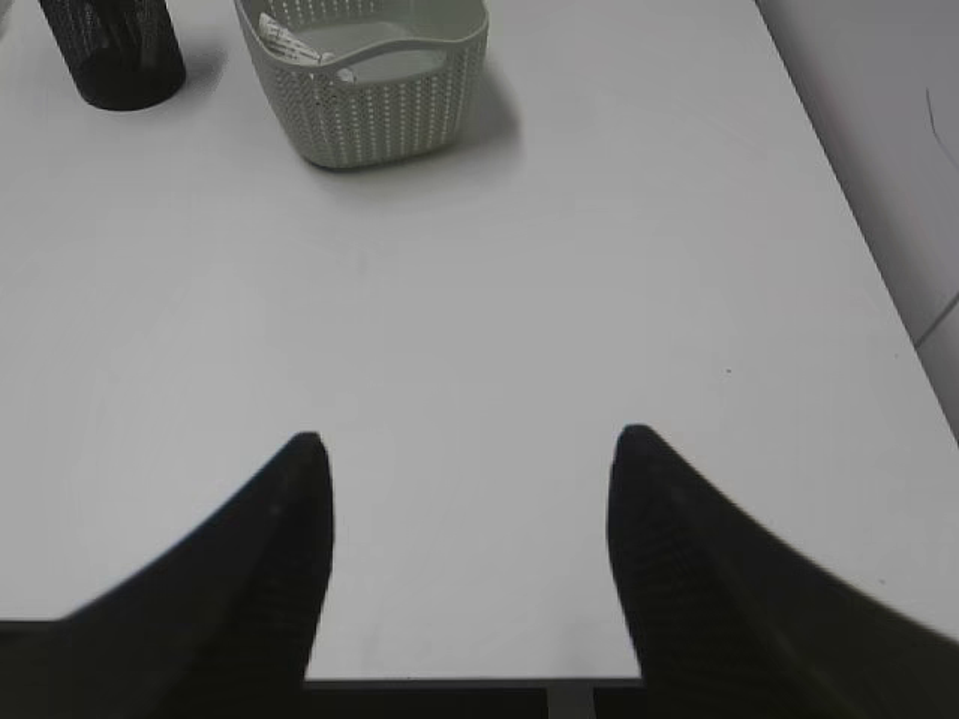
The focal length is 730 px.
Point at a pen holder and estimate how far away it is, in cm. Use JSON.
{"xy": [113, 51], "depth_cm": 50.3}
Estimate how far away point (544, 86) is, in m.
0.561
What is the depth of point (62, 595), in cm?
32.4
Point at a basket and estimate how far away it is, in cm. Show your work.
Pixel: (369, 74)
Opposite edges: (261, 85), (474, 85)
Apparent size = 474 − 261 = 213 px
True size ≈ 13.4 cm
Distance from the camera = focal length × true size ÷ apparent size = 730 × 13.4 ÷ 213 = 45.9 cm
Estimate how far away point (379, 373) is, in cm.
39.9
